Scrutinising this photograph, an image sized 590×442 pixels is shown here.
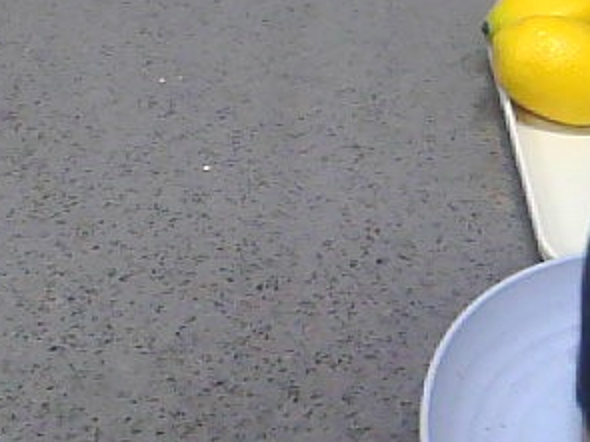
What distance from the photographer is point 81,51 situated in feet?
2.004

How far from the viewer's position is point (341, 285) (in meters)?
0.430

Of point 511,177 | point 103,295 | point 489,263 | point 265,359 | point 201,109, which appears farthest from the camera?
point 201,109

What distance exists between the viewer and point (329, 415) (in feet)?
1.210

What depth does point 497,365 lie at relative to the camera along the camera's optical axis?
14.62 inches

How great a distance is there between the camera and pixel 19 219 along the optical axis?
46.1 centimetres

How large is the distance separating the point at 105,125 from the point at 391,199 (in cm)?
16.6

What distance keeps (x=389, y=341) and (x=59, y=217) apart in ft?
0.552

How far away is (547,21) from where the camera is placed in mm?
530

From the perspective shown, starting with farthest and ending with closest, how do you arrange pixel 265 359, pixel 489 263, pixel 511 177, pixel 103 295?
1. pixel 511 177
2. pixel 489 263
3. pixel 103 295
4. pixel 265 359

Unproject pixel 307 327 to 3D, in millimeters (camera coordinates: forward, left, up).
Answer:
(407, -5, -42)

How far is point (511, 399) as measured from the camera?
0.368 meters

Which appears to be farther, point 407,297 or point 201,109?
point 201,109

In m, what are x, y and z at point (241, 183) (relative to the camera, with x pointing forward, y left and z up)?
(0.493, 0.027, 0.019)

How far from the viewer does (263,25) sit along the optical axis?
0.654 metres

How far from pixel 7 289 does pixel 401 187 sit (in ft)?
0.641

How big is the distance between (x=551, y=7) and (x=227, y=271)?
0.262 meters

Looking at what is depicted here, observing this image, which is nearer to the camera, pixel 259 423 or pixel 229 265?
pixel 259 423

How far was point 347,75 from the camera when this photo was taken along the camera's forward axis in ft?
1.957

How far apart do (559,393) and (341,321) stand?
8.8 cm

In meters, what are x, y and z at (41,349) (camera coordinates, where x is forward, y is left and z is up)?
(0.391, 0.099, -0.050)

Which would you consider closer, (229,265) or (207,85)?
(229,265)

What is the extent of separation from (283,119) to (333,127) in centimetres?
2.9
